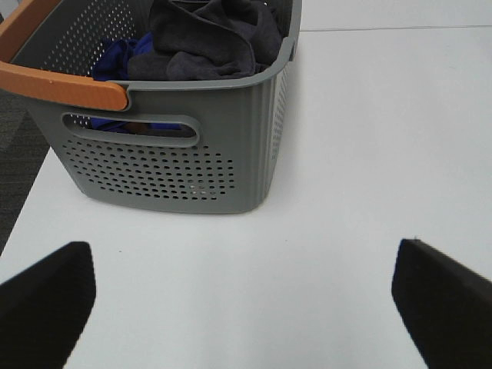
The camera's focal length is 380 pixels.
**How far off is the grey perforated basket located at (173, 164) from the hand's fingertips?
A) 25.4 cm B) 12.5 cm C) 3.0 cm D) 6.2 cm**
A

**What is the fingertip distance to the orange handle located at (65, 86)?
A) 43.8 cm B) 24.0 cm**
B

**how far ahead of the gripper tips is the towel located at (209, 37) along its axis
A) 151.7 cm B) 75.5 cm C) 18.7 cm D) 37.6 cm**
D

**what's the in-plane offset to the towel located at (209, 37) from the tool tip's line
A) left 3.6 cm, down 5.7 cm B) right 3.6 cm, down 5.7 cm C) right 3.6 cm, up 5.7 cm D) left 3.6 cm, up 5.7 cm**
D

